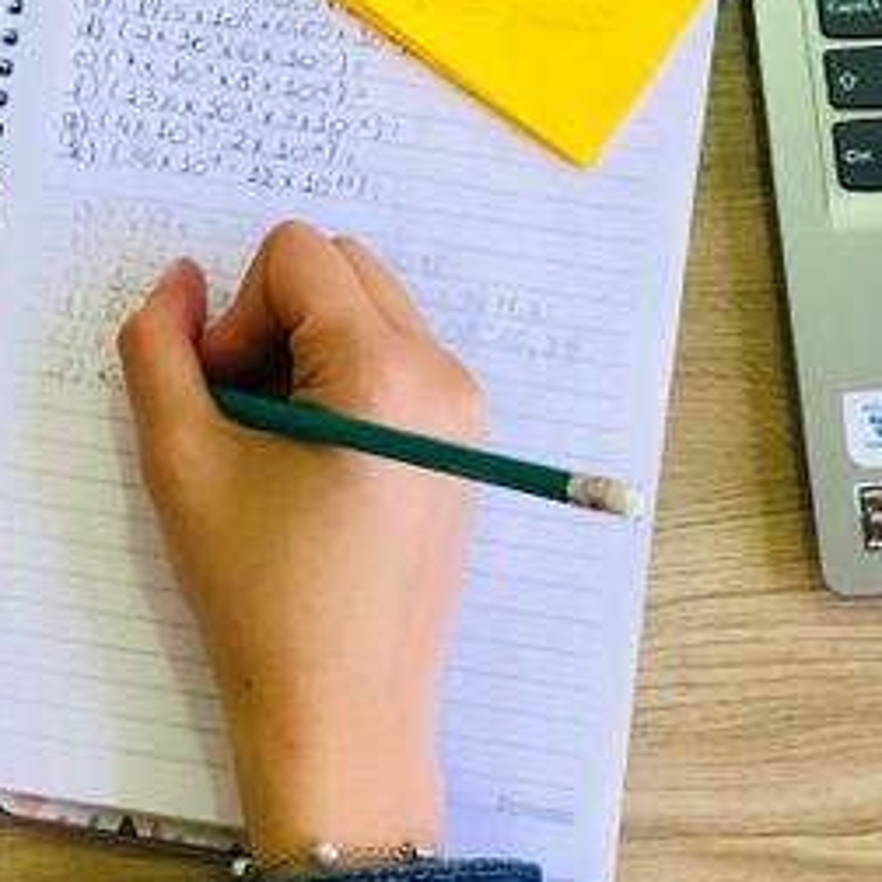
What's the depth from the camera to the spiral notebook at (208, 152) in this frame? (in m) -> 0.830 metres.
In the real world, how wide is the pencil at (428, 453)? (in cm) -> 0.7 centimetres.
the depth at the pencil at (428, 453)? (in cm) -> 74.4 centimetres.
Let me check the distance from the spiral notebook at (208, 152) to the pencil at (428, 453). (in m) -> 0.121 metres.
